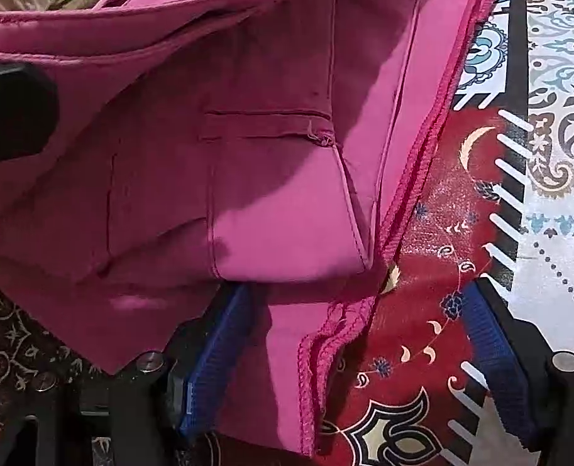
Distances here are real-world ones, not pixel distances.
Query: how far the spot at pixel <423, 276> from the spot at pixel <501, 129>
Result: ~6.1 centimeters
Query: Give me the range from the camera to the spot at pixel <311, 152>.
Result: Roughly 12.4 centimeters from the viewpoint.
Query: Is the distance from the camera to the spot at pixel <440, 63> greater than the distance to the spot at pixel <432, 274>?
Result: yes
Query: Estimate depth: the spot at pixel <501, 129>.
Result: 12.1 centimeters, roughly.
Query: For the log: distance between the spot at pixel <311, 152> and the spot at pixel <432, 274>?
Result: Close to 5.6 centimeters.
Query: I'd like the distance from the camera to the spot at pixel <423, 276>.
Result: It's roughly 12.0 centimeters from the lens.
